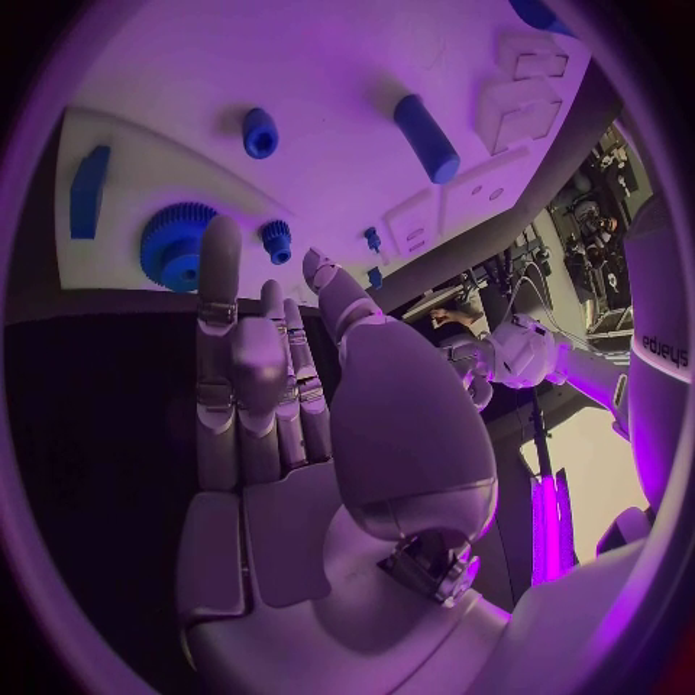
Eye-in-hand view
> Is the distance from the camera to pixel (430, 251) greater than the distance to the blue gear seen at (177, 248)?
yes
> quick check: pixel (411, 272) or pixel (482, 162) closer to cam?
pixel (482, 162)
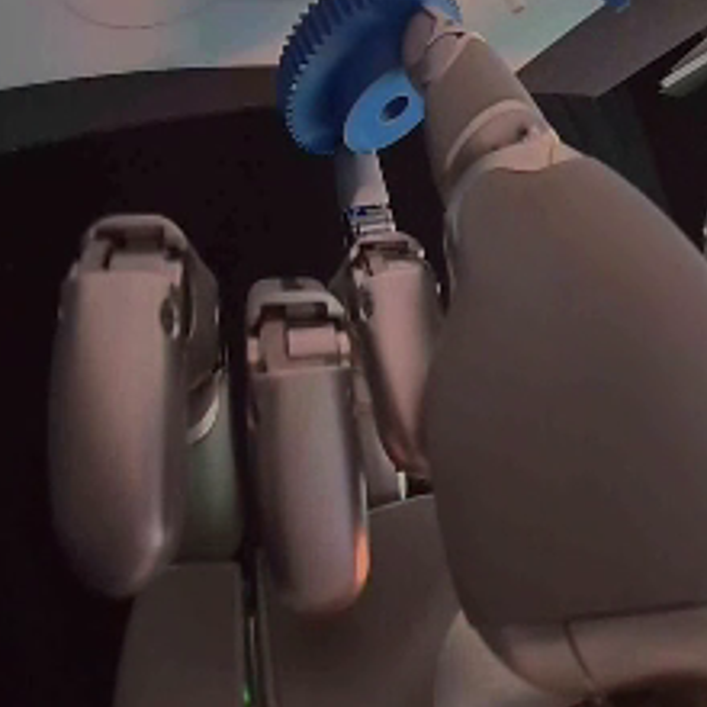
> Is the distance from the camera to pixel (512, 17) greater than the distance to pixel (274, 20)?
yes
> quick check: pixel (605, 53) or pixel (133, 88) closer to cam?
pixel (133, 88)
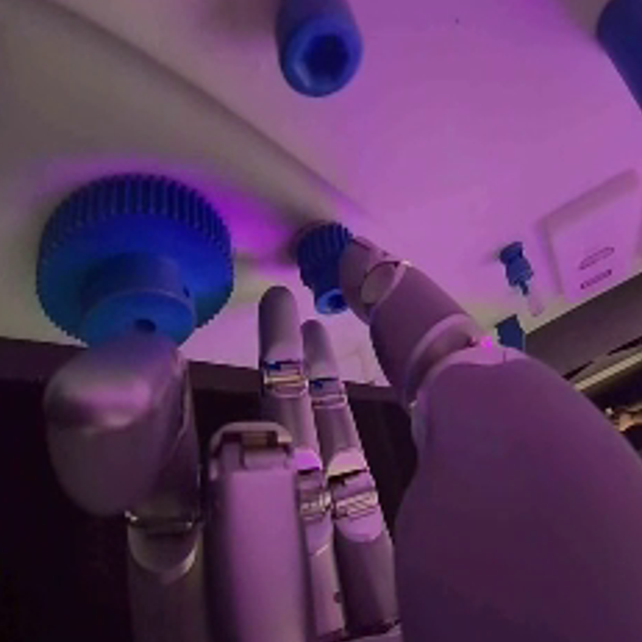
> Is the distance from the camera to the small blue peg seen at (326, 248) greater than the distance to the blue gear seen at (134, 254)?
yes
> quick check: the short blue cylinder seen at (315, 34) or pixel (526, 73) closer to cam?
the short blue cylinder seen at (315, 34)
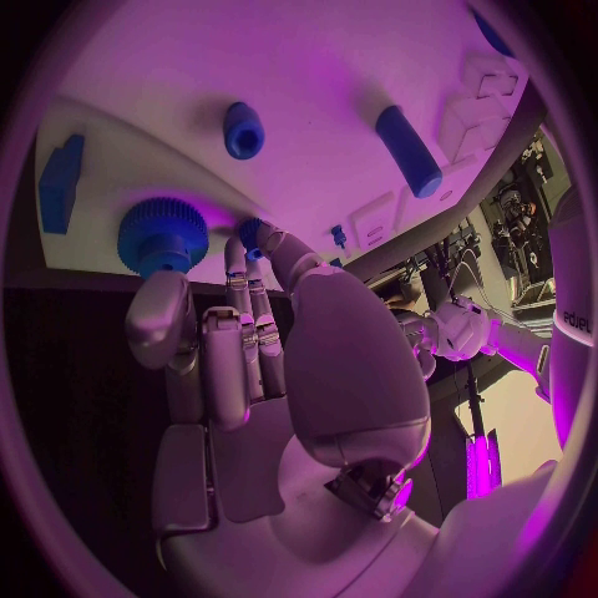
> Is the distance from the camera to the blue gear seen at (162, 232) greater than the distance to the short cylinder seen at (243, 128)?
yes
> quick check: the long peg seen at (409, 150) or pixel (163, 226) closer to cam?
the long peg seen at (409, 150)
